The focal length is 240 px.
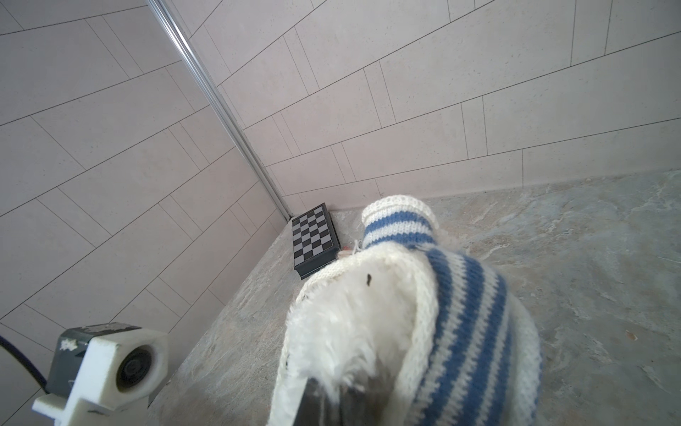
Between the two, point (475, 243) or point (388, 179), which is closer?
point (475, 243)

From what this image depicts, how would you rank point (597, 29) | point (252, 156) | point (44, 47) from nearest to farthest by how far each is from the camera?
point (597, 29) < point (44, 47) < point (252, 156)

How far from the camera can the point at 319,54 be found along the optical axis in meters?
0.56

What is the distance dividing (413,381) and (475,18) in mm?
554

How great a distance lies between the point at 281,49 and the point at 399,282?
2.221 ft

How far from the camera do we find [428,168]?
607 mm

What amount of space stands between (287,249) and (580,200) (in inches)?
26.63

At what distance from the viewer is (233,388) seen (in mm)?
469

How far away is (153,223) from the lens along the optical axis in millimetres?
627

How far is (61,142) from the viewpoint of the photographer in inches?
19.97

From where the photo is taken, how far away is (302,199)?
887 mm

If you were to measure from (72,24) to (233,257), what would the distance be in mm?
625

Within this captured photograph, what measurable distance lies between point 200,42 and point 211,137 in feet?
0.78

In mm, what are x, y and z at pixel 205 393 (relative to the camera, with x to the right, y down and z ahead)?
(-249, 314, 490)

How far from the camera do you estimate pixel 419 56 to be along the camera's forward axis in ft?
1.56

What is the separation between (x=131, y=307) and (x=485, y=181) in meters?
0.89

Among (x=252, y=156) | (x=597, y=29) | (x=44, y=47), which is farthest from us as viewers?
(x=252, y=156)

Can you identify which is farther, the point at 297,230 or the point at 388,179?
the point at 297,230

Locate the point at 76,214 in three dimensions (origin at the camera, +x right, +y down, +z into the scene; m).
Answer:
(-0.543, -0.033, 0.519)

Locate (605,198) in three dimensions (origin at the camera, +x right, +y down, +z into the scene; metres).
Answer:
(0.479, -0.051, 0.413)

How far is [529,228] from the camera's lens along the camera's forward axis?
0.43 metres

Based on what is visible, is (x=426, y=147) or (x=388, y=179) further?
(x=388, y=179)

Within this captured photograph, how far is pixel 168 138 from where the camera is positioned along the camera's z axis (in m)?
0.66
